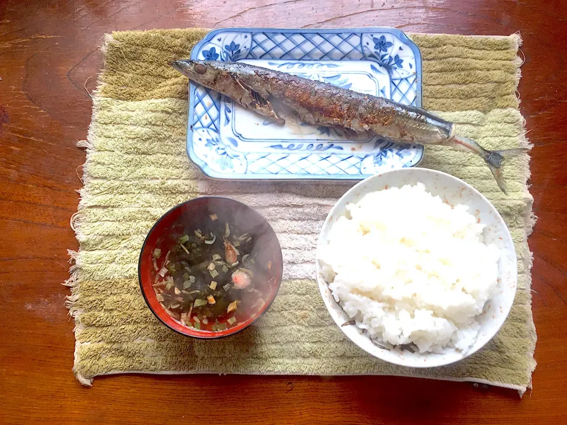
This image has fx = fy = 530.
* **greater camera distance (the white ceramic rice bowl at 489,235, the blue and white rectangular plate at 302,143):** the blue and white rectangular plate
* **the bowl of white rice at 416,267 depth (from camera):** 38.1 centimetres
* **depth reading for the red lacquer soup bowl at 214,272:** 41.4 centimetres
* **camera-to-green towel placemat at 294,209 distance:** 45.6 centimetres
* **range to the spot at pixel 259,38:** 47.7 centimetres
* **lens-to-spot at pixel 39,122 distance:** 47.5 centimetres
* **the spot at pixel 500,66 distance from viewpoint:** 47.8 centimetres
